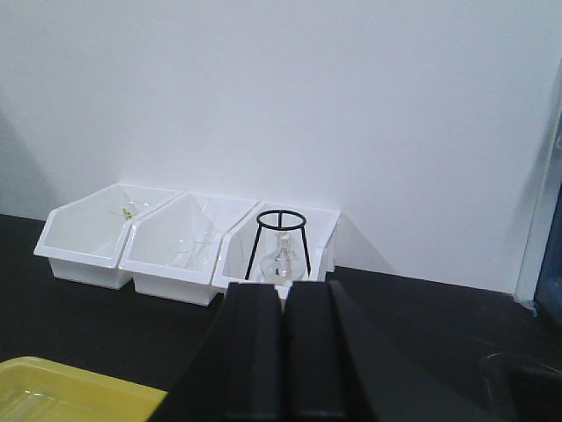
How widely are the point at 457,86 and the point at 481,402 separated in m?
0.456

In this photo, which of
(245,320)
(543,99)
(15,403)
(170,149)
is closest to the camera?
(245,320)

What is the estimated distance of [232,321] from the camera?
9.4cm

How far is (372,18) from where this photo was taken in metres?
0.686

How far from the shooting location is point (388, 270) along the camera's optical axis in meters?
0.819

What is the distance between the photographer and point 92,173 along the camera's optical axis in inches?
36.43

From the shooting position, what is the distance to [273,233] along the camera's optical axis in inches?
27.62

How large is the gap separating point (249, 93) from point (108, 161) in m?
0.347

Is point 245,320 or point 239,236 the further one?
point 239,236

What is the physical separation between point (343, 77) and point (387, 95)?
0.260 feet

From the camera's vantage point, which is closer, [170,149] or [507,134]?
[507,134]

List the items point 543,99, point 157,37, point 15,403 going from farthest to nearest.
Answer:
point 157,37 → point 543,99 → point 15,403

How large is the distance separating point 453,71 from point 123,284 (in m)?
0.639

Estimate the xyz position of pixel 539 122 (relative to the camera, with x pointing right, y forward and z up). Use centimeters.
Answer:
(40.0, 67.3, 13.7)

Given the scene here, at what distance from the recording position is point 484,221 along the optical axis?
2.438 feet

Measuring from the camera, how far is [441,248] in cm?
77.9

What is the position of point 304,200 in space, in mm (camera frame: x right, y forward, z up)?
(43, 819, 20)

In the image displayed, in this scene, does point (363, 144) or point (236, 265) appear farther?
point (363, 144)

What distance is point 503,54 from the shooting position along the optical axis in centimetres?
65.5

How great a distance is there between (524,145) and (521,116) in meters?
0.047

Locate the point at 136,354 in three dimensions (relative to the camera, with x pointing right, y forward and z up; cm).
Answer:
(-19.1, 58.0, -19.0)

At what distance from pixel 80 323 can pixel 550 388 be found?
2.131 feet

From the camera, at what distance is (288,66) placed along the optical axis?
2.441ft
